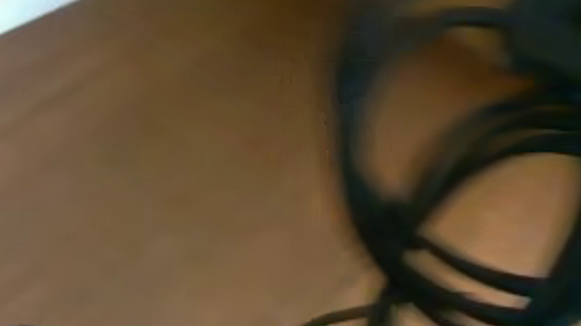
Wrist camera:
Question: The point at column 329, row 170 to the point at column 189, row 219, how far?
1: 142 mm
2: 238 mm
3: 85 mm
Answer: 1

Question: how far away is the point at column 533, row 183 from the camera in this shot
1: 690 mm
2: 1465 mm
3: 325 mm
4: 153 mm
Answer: 1

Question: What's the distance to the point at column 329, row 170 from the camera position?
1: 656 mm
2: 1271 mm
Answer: 1

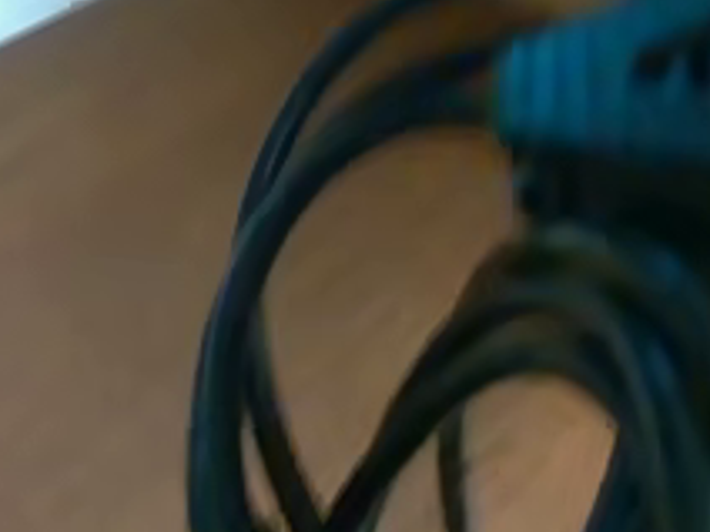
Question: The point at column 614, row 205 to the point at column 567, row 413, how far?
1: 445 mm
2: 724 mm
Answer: 1

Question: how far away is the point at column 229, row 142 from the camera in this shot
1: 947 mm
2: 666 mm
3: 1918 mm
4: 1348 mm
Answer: 2

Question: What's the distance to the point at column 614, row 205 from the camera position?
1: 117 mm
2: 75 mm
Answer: 1

